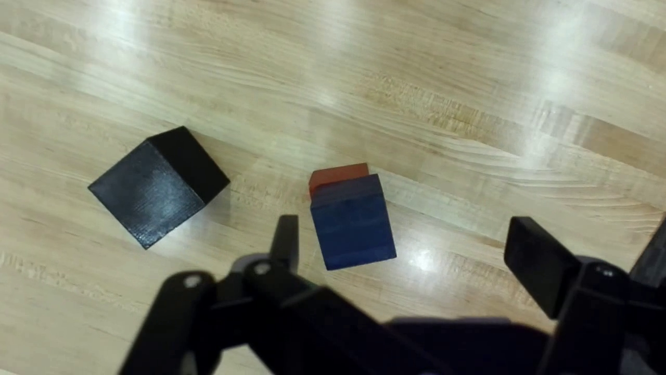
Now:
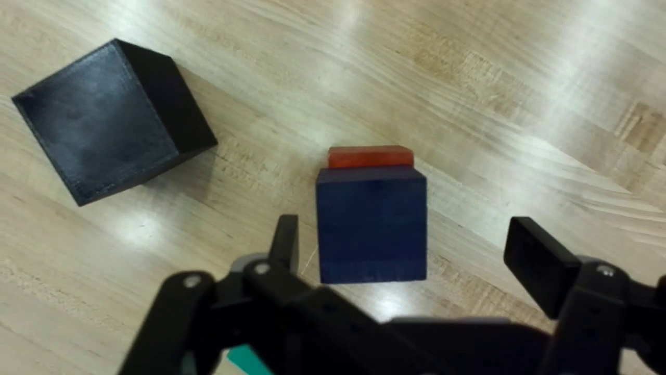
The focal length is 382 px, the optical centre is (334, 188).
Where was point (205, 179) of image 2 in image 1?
[226, 208]
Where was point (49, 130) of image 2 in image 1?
[116, 205]
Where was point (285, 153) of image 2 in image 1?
[281, 181]
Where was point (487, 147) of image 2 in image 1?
[432, 152]
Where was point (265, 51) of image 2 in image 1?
[251, 109]
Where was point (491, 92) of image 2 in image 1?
[428, 111]
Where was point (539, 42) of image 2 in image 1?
[459, 67]
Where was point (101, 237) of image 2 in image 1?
[160, 261]
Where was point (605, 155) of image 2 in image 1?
[526, 144]
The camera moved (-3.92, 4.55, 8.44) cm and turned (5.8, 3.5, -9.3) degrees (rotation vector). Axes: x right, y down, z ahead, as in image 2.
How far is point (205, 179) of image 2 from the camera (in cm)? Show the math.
Match in image 1: (226, 208)
Lens distortion: small
Without the rotation = (226, 208) rotated by (-5.8, -3.5, 9.3) degrees = (194, 227)
Disparity in y = 227 - 179 = 48 px
Pixels from centre = 227 - 188 = 39 px
Depth = (focal length · move down - pixels from centre · move ahead) / disparity = (382 · 4.55 - 39 · 8.44) / 48 = (1738.1 - 329.16) / 48 = 1408.94 / 48 = 29.4 cm
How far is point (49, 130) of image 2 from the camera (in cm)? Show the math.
Match in image 1: (116, 205)
Lens distortion: small
Without the rotation = (116, 205) rotated by (-5.8, -3.5, 9.3) degrees = (80, 206)
Disparity in y = 206 - 130 = 76 px
Pixels from centre = 206 - 188 = 18 px
Depth = (focal length · move down - pixels from centre · move ahead) / disparity = (382 · 4.55 - 18 · 8.44) / 76 = (1738.1 - 151.92) / 76 = 1586.18 / 76 = 20.9 cm
